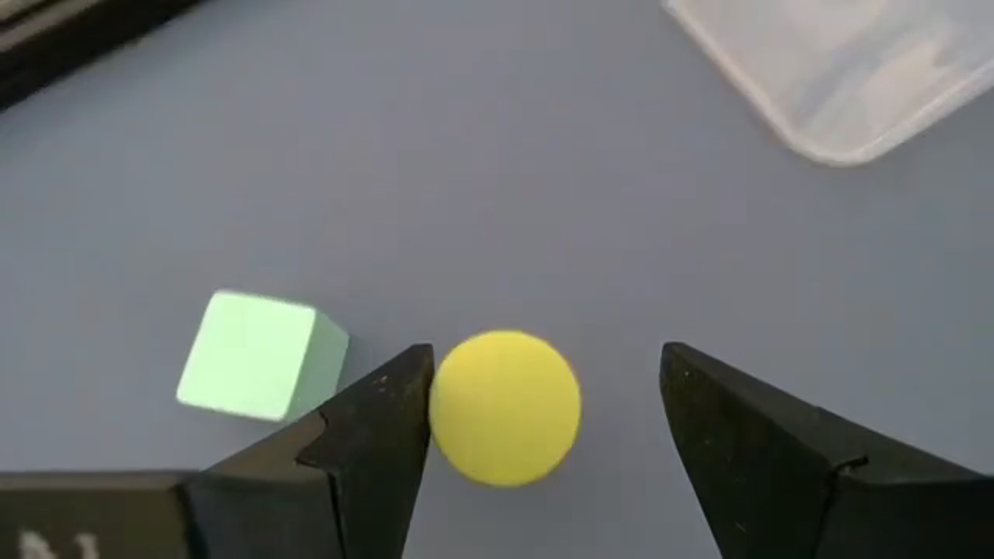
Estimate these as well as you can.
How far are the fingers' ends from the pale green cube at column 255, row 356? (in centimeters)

7.6

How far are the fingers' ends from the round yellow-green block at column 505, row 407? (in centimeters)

2.2

